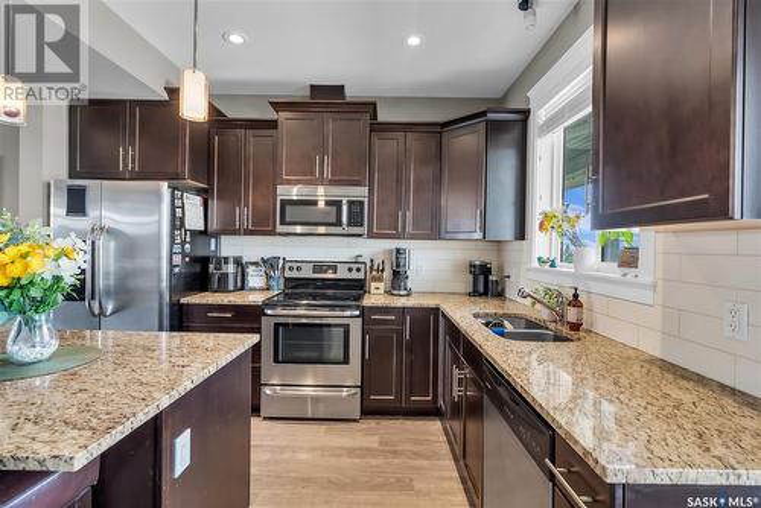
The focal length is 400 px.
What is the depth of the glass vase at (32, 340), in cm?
128.0
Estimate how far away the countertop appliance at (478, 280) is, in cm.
353.9
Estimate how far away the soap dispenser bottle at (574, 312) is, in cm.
201.0
